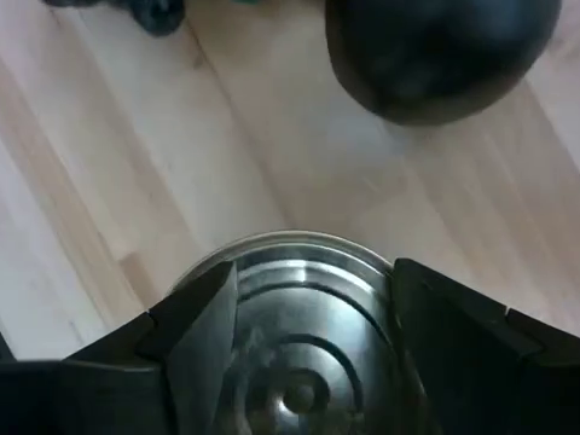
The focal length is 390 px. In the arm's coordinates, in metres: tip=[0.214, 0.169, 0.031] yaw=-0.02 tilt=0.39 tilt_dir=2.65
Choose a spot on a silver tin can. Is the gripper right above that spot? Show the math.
Silver tin can: at (295, 326)
Where the gripper would land: (324, 281)
Offset right in the image ≈ -0.006 m
Offset up in the image ≈ -0.011 m
Image right, in the arm's axes = (cos(yaw), sin(yaw)) = (cos(-0.02), sin(-0.02)) = (1.000, -0.020)
Image up, in the arm's axes = (-sin(yaw), cos(yaw)) = (0.020, 1.000)
Move = offset right × image right + offset up × image up = -0.006 × (1.000, -0.020) + (-0.011) × (0.020, 1.000) = (-0.006, -0.011) m
New position = tip + move = (0.214, 0.169) + (-0.006, -0.011) = (0.208, 0.158) m
Length of the move = √((-0.006)² + (-0.011)²) = 0.013 m
Lined up (within 0.02 m)? 0.013 < 0.02, so yes
